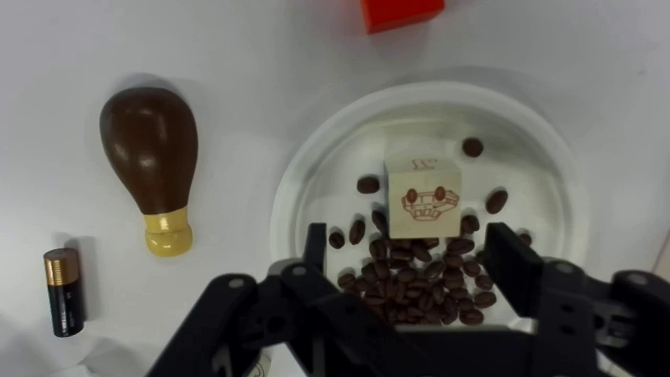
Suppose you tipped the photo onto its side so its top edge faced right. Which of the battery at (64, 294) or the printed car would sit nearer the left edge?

The battery.

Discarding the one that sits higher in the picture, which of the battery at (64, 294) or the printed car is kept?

The battery.

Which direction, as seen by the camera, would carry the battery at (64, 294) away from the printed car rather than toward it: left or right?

Left.

